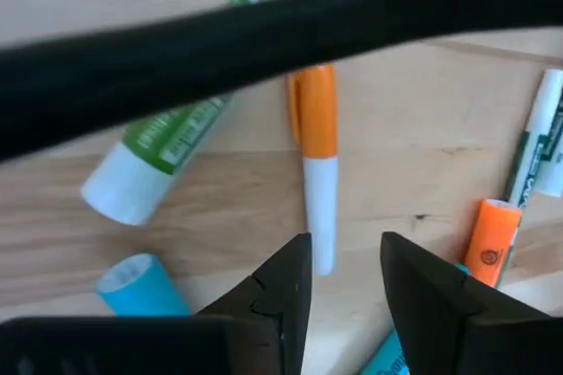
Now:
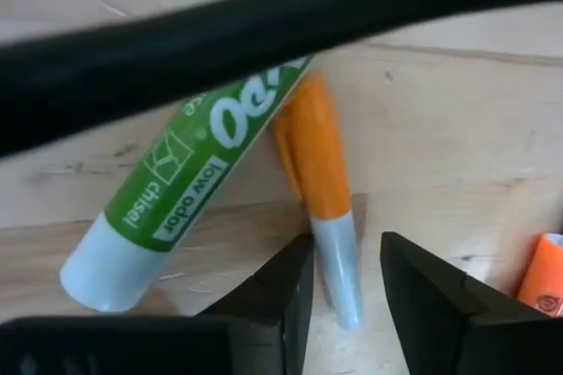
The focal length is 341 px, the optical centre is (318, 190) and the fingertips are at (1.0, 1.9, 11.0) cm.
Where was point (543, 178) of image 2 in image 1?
[480, 148]
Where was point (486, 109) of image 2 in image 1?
[431, 87]
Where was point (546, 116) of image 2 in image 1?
[479, 95]
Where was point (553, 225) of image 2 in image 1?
[491, 191]
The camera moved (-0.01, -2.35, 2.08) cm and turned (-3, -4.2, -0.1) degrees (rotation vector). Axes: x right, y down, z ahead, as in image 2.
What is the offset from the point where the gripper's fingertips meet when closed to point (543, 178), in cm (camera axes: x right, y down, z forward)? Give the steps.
Same point in image 1: (480, 148)
Lens distortion: small
With the camera's turn undone = (480, 148) rotated by (3, 4.2, 0.1) degrees = (513, 128)
Parallax in y = 128 - 178 = -50 px
Pixels from centre = 128 - 190 = -62 px
Depth = (focal length * move down - pixels from centre * move ahead) / parallax = (341 * (-2.35) - (-62) * 2.08) / (-50) = (-801.35 - (-128.96)) / (-50) = -672.39 / (-50) = 13.4 cm
Right of the camera = (x - centre x) * depth / focal length = (543 - 318) * 13.4 / 341 = 8.8 cm
Down from the camera = (y - centre y) * depth / focal length = (178 - 190) * 13.4 / 341 = -0.5 cm
Offset = (right, down, depth) - fingertips = (8.8, -0.5, 13.4) - (1.0, 1.9, 11.0) = (7.8, -2.4, 2.4) cm
Would closing now pinch that exact spot? no
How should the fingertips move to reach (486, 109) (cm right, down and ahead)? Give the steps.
Same point in image 1: (431, 87)
Lens distortion: small
With the camera's turn undone = (431, 87) rotated by (3, 4.2, 0.1) degrees = (462, 64)
Parallax in y = 64 - 109 = -45 px
Pixels from centre = 64 - 190 = -126 px
Depth = (focal length * move down - pixels from centre * move ahead) / parallax = (341 * (-2.35) - (-126) * 2.08) / (-45) = (-801.35 - (-262.08)) / (-45) = -539.27 / (-45) = 12.0 cm
Right of the camera = (x - centre x) * depth / focal length = (486 - 318) * 12.0 / 341 = 5.9 cm
Down from the camera = (y - centre y) * depth / focal length = (109 - 190) * 12.0 / 341 = -2.9 cm
Offset = (right, down, depth) - fingertips = (5.9, -2.9, 12.0) - (1.0, 1.9, 11.0) = (4.9, -4.8, 1.0) cm
Would closing now pinch that exact spot? no
